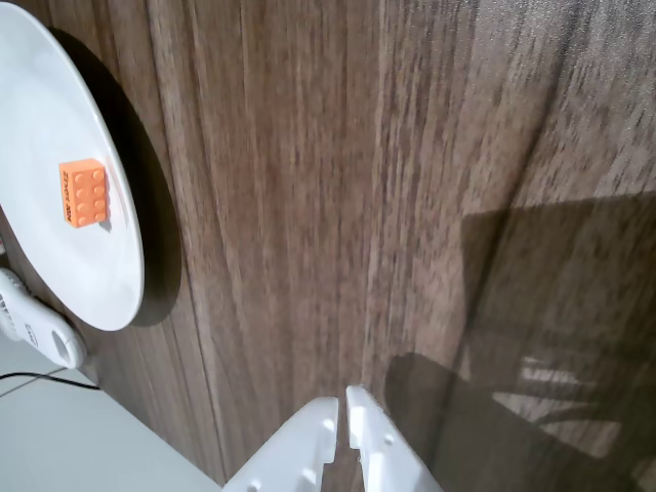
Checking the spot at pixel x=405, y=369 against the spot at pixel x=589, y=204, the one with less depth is the spot at pixel x=589, y=204.
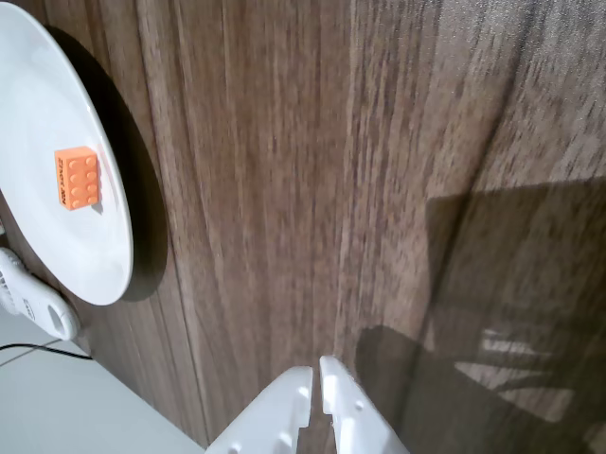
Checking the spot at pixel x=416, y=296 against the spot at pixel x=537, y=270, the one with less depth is the spot at pixel x=537, y=270.
